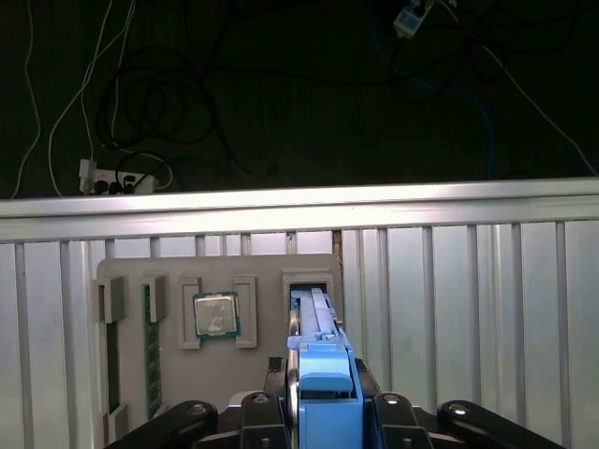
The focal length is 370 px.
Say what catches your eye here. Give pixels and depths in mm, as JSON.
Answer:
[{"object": "memory stick", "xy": [150, 351], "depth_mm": 297}, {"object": "disk", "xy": [317, 323], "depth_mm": 183}, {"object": "chip", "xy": [216, 315], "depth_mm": 304}]

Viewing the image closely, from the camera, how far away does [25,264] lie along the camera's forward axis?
0.321m

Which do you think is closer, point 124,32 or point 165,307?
point 165,307

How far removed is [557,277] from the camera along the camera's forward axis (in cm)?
32.8

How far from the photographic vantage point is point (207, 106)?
1.153 meters

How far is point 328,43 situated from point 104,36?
70.6 centimetres

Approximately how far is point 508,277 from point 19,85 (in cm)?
145.1

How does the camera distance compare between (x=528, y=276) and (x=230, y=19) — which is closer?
(x=528, y=276)

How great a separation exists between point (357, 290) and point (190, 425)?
24.3cm

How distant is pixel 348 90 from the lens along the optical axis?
3.791ft

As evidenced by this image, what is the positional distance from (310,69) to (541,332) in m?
1.030

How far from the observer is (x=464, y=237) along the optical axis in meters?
0.326

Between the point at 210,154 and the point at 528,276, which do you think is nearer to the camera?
the point at 528,276

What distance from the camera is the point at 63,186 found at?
115.6cm

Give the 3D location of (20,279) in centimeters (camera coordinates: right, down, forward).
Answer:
(-24.6, 4.4, 32.2)

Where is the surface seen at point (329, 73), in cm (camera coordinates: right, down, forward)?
(9.5, -48.8, 115.3)

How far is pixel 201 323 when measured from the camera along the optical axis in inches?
11.98

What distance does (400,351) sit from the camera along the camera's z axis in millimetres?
327
